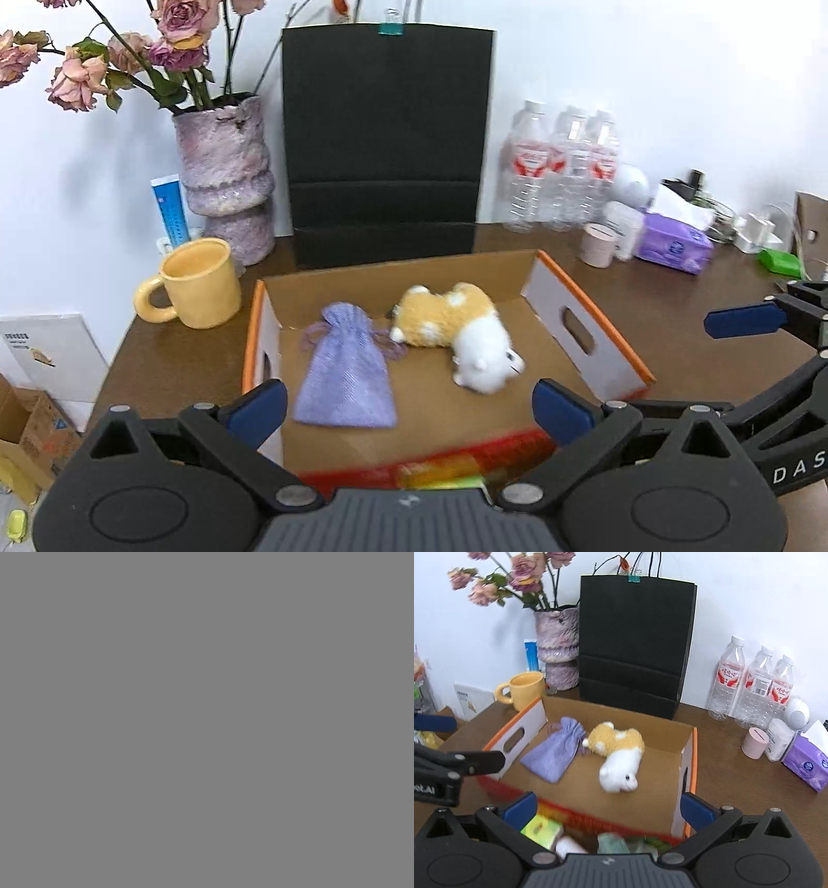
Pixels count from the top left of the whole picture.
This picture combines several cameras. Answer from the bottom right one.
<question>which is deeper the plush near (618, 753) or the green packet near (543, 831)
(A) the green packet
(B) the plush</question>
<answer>B</answer>
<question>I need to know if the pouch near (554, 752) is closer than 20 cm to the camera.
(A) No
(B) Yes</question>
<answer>A</answer>
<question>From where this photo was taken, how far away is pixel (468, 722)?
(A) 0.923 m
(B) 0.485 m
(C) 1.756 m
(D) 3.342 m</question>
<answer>B</answer>
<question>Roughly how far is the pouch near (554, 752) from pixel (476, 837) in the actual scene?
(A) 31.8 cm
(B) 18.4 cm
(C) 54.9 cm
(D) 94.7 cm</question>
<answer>A</answer>
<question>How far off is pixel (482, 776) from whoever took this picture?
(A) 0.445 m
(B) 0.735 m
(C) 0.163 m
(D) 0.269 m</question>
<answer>D</answer>
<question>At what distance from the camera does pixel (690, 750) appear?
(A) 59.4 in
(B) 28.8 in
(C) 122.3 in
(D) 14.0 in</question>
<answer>D</answer>
